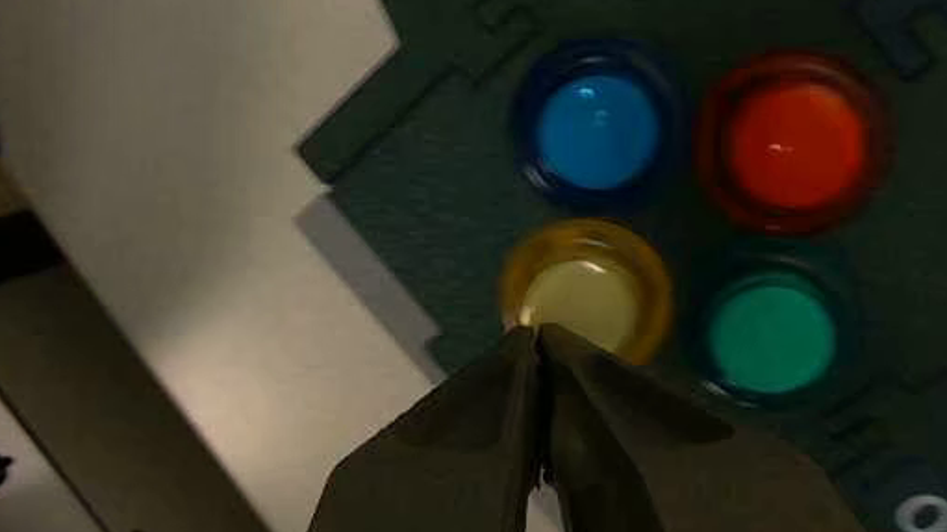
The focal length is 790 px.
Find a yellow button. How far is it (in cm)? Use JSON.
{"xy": [588, 286], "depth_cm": 14.5}
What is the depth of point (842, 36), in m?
0.134
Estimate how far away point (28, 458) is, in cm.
38.2
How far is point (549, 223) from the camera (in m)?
0.151
